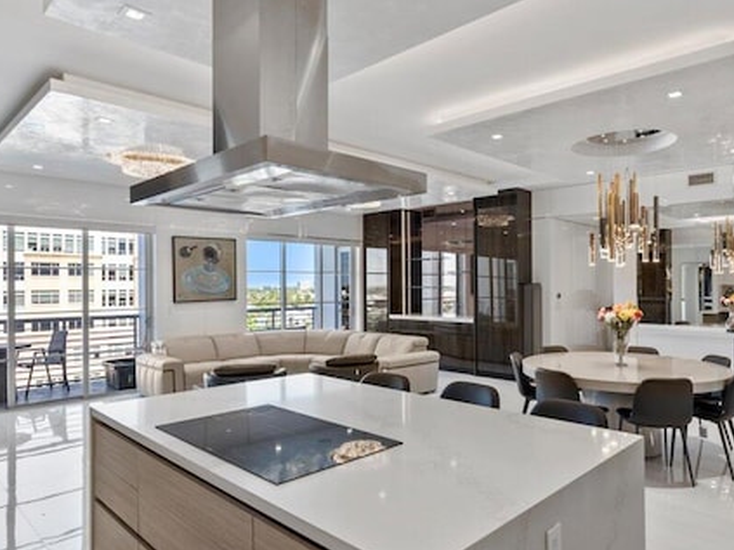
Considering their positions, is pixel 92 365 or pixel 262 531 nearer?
pixel 262 531

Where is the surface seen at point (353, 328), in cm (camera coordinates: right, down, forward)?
(-23, 105, 1041)

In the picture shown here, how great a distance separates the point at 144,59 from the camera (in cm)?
375

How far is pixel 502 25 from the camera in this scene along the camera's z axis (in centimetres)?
310

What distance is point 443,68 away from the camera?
3.74 metres

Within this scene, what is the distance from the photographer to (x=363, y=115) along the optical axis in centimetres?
481

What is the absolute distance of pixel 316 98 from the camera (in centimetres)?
220

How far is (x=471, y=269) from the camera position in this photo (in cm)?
888

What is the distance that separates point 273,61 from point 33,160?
531 cm

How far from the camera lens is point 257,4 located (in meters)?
2.00

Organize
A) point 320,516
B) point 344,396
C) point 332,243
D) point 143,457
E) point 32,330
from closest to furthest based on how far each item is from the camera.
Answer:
point 320,516 → point 143,457 → point 344,396 → point 32,330 → point 332,243

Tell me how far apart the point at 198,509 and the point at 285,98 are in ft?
4.89

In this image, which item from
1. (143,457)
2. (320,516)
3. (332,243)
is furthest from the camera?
(332,243)

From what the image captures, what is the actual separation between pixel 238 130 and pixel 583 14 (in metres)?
2.08

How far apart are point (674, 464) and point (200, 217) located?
275 inches

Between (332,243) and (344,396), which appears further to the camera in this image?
(332,243)

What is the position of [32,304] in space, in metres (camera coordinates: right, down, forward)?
(-4.22, 0.38, 7.26)

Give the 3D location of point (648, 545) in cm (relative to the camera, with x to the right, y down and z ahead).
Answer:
(156, 150, 278)

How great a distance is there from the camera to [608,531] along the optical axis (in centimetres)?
165

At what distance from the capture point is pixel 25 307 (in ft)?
23.6

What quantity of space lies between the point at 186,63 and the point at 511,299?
5.93 meters

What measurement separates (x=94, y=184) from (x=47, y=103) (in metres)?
3.56
